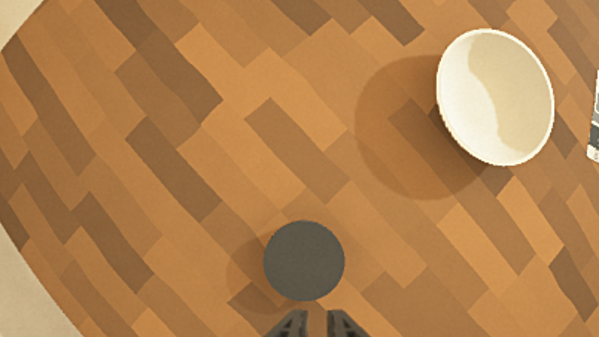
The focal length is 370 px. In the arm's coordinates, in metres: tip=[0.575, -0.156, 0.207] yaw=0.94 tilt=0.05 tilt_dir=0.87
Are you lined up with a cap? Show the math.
Cap: pixel (303, 261)
Spot straight below the gripper: (308, 262)
Offset right in the picture ≈ -0.003 m
Offset up in the picture ≈ 0.000 m
Picture right, in the arm's axes = (cos(yaw), sin(yaw)) = (cos(0.94), sin(0.94)) = (0.590, 0.808)
Picture up, in the arm's axes = (-sin(yaw), cos(yaw)) = (-0.808, 0.590)
Move = offset right × picture right + offset up × picture up = -0.003 × (0.590, 0.808) + 0.000 × (-0.808, 0.590) = (-0.002, -0.002) m
Target = tip + move = (0.575, -0.156) + (-0.002, -0.002) = (0.573, -0.158) m
Distance to move = √((-0.002)² + (-0.002)²) = 0.003 m
Lined up (within 0.02 m)? 0.003 < 0.02, so yes
